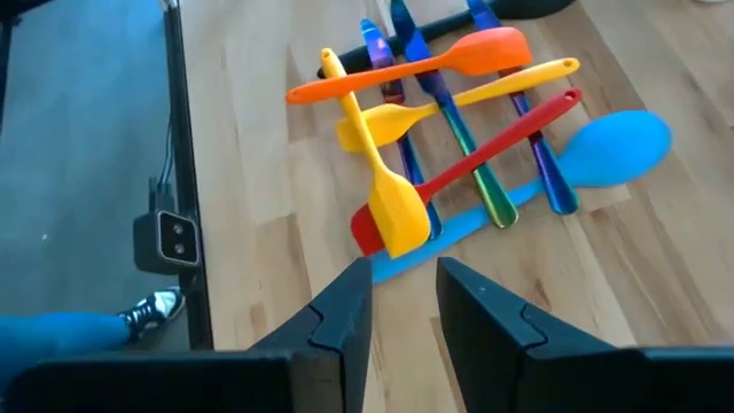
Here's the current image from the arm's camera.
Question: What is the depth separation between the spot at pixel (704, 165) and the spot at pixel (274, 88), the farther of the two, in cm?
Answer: 10.8

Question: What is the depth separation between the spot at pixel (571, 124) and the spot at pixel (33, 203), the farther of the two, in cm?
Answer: 126.6

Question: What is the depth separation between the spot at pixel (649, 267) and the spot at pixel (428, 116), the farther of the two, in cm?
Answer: 7.3

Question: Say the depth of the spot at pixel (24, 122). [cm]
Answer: 175.2

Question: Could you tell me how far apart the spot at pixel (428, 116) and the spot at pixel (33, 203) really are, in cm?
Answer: 195.3

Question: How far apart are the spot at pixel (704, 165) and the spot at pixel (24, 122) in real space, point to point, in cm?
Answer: 244.6

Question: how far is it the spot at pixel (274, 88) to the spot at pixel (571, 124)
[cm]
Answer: 28.5

